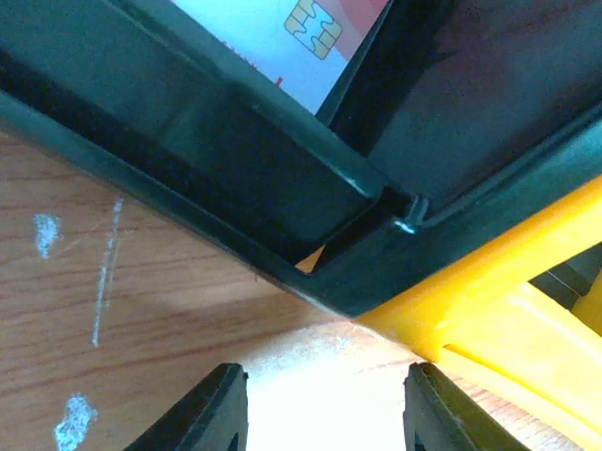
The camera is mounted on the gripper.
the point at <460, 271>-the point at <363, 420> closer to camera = point at <460, 271>
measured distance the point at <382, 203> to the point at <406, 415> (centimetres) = 6.0
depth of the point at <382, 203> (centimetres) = 6.5
